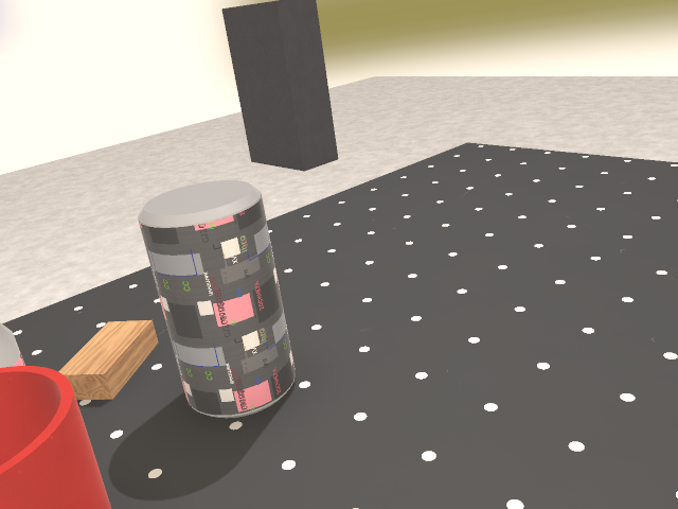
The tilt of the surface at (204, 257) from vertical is 0 deg.
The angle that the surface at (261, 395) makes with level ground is 90 deg.
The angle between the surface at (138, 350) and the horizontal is 90 deg.
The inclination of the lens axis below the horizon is 22 deg.
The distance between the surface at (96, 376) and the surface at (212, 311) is 11 centimetres.
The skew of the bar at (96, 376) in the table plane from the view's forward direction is 13 deg.
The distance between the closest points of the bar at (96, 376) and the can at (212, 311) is 5 centimetres.
